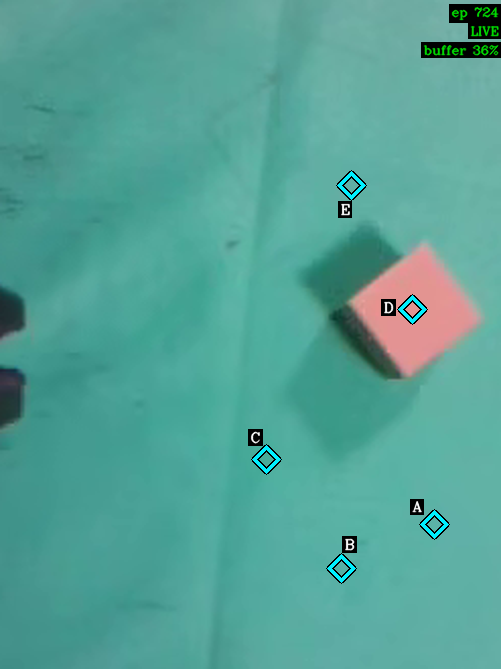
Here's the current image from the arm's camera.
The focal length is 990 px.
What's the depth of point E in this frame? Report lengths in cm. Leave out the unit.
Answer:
34.1
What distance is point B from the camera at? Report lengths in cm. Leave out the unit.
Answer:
32.8
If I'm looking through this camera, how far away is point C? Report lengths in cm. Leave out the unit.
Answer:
32.8
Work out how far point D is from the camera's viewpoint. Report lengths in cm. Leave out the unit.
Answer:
30.8
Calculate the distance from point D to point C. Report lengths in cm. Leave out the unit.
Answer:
6.9
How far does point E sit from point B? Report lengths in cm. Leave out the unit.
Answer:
12.9
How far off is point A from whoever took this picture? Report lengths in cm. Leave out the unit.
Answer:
33.4
